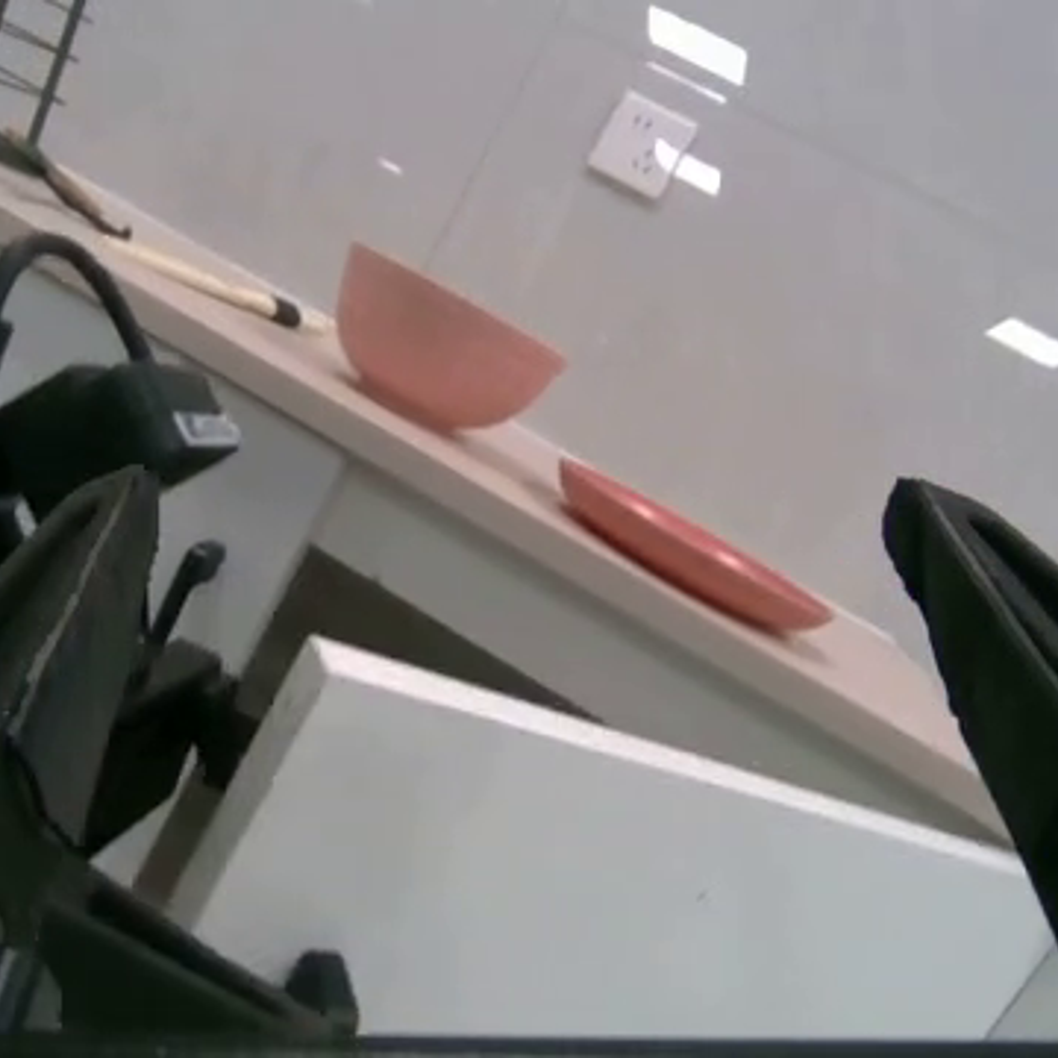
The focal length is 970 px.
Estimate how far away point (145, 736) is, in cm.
25.4
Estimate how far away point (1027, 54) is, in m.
0.904
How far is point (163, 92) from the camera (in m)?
1.107
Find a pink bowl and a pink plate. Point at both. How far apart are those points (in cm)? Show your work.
Pink bowl: at (451, 365), depth ≈ 51.9 cm
Pink plate: at (642, 527), depth ≈ 46.6 cm
Difference across the image ≈ 12.7 cm
Depth difference = 51.9 - 46.6 = 5.3 cm
Total distance = √(difference across the image² + depth difference²) = √(12.7² + 5.3²) = 13.8 cm
